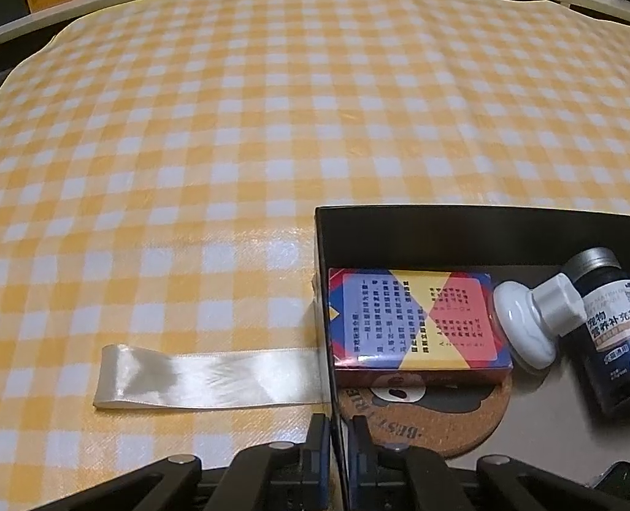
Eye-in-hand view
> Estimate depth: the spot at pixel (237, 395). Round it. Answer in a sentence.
The camera is 22 centimeters from the spot at pixel (237, 395).
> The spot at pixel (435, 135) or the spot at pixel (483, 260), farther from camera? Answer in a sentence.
It would be the spot at pixel (435, 135).
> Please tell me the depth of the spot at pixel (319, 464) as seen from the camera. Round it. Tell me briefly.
Estimated at 10 centimeters.
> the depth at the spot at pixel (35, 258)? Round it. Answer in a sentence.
I'd estimate 27 centimeters.
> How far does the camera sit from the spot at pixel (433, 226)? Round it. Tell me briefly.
Close to 23 centimeters.
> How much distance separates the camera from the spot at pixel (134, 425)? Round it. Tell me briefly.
20 centimeters, roughly.
